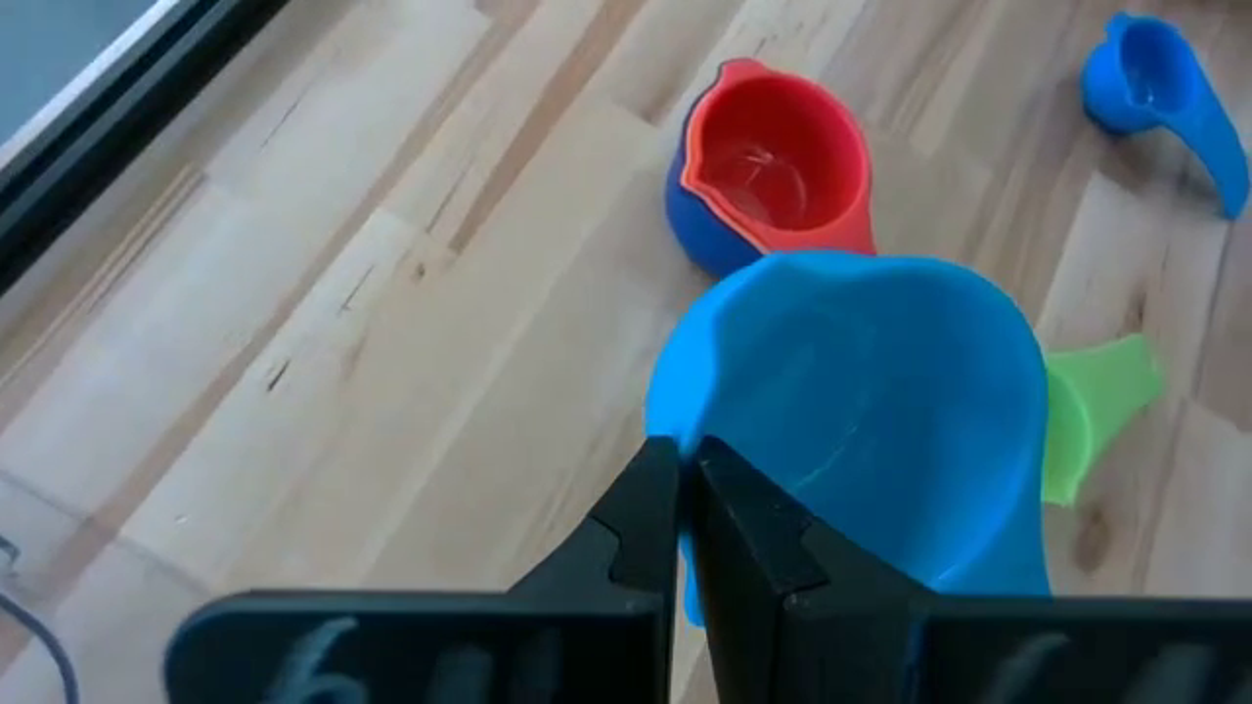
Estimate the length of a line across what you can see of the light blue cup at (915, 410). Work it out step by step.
Real size ≈ 7.5 cm
Edge pixels: (705, 297), (1039, 477)
Size in the image = √((1039 - 705)² + (477 - 297)²) = 379 px
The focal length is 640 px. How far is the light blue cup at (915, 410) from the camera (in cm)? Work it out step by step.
Depth = focal length · real size / size in the image = 640 · 7.5 / 379 = 12.7 cm
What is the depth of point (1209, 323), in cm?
35.4
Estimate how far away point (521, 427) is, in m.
0.276
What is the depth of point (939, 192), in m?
0.345
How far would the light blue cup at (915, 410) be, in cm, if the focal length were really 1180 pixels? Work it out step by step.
Depth = focal length · real size / size in the image = 1180 · 7.5 / 379 = 23.4 cm
